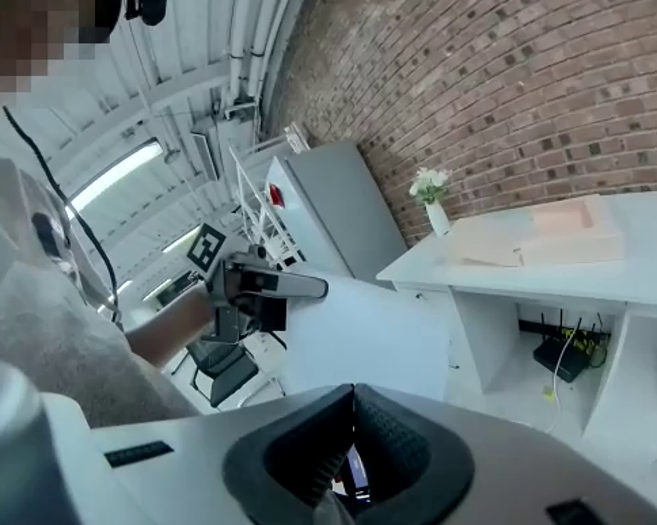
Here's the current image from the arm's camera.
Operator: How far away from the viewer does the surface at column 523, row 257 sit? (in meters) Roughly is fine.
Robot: 0.36
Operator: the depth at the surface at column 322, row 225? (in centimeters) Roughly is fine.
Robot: 119
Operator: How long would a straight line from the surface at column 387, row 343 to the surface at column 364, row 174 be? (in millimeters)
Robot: 1325
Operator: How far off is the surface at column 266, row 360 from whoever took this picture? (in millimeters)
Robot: 2536
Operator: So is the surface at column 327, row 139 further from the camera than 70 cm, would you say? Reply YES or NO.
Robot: YES
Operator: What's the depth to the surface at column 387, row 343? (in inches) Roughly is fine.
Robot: 8
